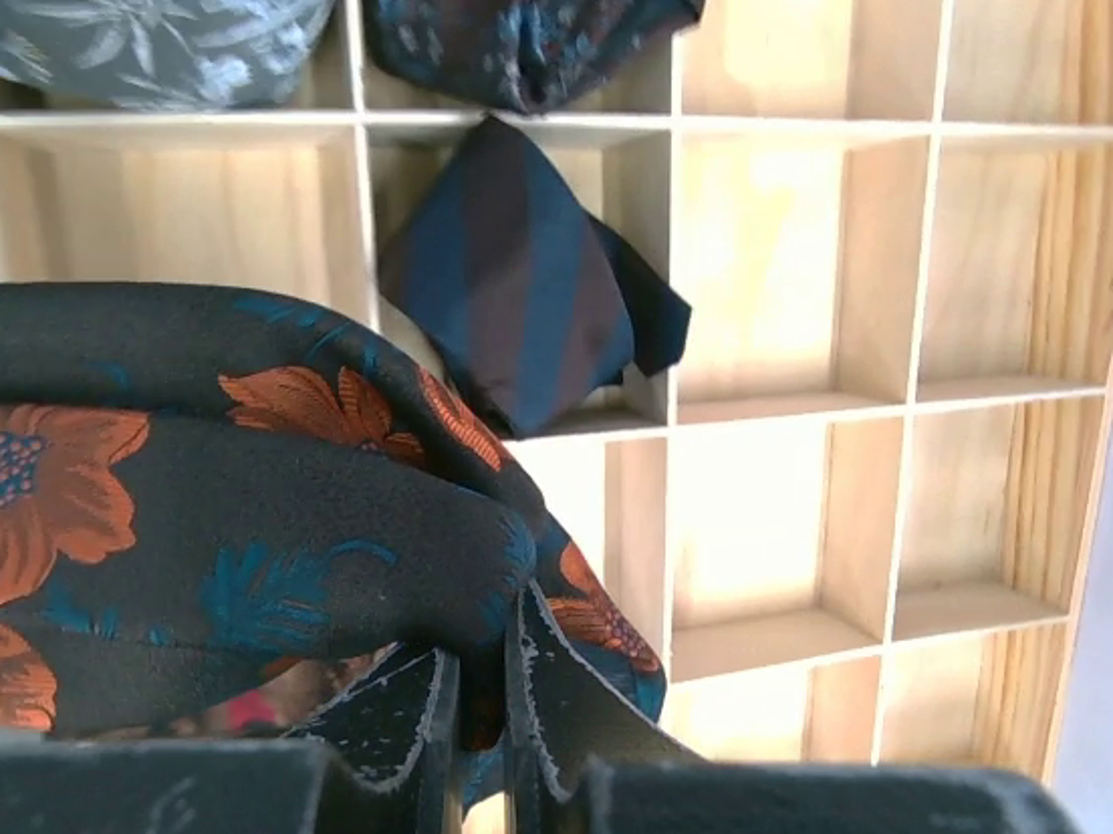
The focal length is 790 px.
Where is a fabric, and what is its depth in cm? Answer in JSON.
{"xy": [537, 303], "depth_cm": 24.3}
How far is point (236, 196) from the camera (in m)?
0.280
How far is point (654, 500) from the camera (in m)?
0.317
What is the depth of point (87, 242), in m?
0.271
